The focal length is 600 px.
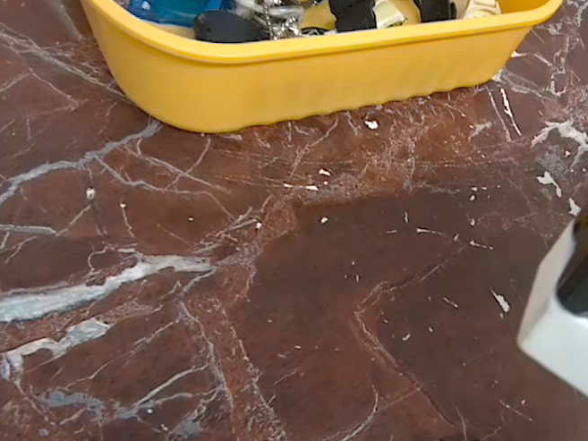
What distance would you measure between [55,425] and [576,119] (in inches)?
12.62

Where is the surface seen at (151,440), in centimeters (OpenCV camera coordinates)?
(-5.0, 7.8, 23.9)

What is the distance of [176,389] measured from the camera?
24.9cm

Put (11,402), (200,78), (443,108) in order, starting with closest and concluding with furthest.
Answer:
(11,402), (200,78), (443,108)

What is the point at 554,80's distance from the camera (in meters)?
0.376

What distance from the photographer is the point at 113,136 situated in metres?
0.301

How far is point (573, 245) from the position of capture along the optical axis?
127 mm

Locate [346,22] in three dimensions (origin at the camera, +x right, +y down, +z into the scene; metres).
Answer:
(0.030, -0.093, 0.317)

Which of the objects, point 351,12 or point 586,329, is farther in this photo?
point 351,12

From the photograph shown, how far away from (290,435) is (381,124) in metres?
0.165

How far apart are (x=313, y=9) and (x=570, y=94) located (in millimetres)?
170

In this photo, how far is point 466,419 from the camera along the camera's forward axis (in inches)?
10.14

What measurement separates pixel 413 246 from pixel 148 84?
0.134m

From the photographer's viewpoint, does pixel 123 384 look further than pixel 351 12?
No

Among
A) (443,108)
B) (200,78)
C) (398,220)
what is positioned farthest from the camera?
(443,108)

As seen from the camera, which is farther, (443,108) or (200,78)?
(443,108)

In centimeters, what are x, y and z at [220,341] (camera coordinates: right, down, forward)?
(-2.8, 4.8, 26.1)

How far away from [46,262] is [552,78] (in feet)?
0.993

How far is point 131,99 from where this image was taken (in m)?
0.301

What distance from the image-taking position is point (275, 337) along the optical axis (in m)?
0.265

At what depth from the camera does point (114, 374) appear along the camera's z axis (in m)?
0.250

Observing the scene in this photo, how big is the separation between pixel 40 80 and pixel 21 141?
32mm

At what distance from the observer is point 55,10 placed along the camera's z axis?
0.329 metres
